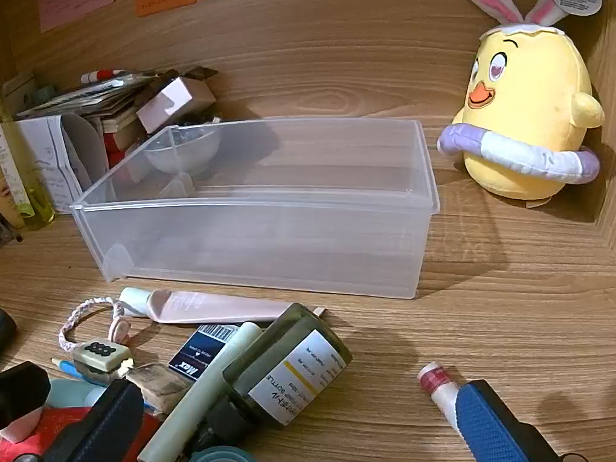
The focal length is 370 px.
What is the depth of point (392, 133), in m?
0.317
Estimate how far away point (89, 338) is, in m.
0.247
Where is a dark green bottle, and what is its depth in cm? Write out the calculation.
Location: (285, 368)
Opposite edges: (232, 362), (290, 421)
Apparent span = √((290 − 232)² + (421 − 362)²) = 83 px
Physical span ≈ 3.9 cm
Distance = focal length × physical span / apparent span = 370 × 3.9 / 83 = 17.4 cm
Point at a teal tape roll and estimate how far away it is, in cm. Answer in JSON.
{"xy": [212, 461], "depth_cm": 15.7}
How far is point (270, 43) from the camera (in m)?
0.379
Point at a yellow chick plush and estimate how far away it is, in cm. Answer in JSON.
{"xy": [531, 106], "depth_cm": 23.7}
